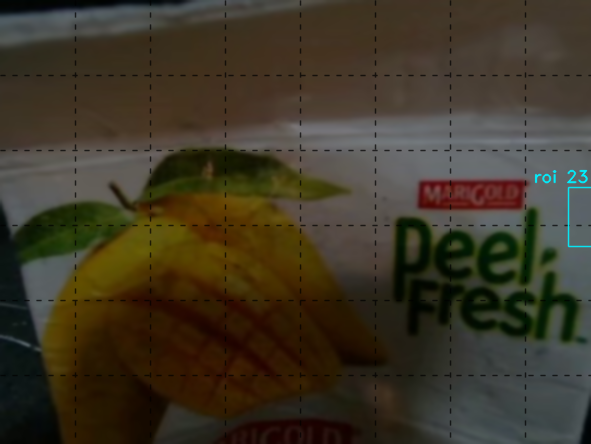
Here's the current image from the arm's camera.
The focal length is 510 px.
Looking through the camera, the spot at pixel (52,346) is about 0.064 m away.
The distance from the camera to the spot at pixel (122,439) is 0.063 m.
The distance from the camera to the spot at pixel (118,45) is 0.059 m.
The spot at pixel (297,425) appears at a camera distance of 0.064 m.
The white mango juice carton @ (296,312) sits 0.062 m from the camera.
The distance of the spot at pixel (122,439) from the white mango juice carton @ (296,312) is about 0.028 m.
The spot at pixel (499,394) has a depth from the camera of 0.062 m.
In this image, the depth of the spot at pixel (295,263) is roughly 0.061 m.
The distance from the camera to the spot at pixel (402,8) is 0.055 m.
